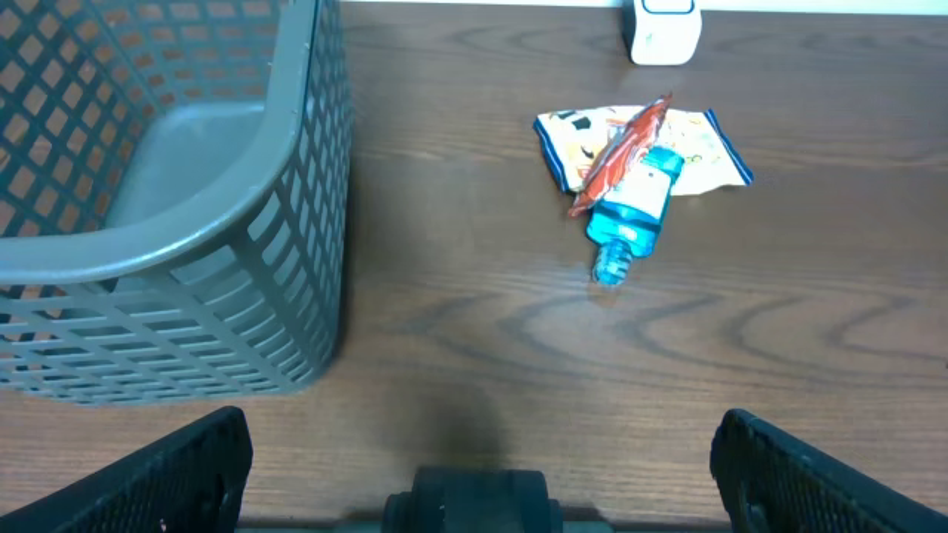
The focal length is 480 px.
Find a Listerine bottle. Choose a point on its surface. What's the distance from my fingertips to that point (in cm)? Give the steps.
Where the fingertips would meet: pixel (471, 436), depth ≈ 9.5 cm
Listerine bottle: pixel (624, 230), depth ≈ 47.3 cm
Ahead = object depth - fingertip depth = 47.3 - 9.5 = 37.8 cm
Right of the fingertips ≈ 14.6 cm
Down from the fingertips ≈ -7.0 cm
Straight-line distance = √(ahead² + right² + down²) = √(37.8² + 14.6² + (-7.0)²) = 41.1 cm
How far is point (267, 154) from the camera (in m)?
0.192
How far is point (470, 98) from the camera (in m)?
0.624
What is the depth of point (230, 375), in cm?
33.6
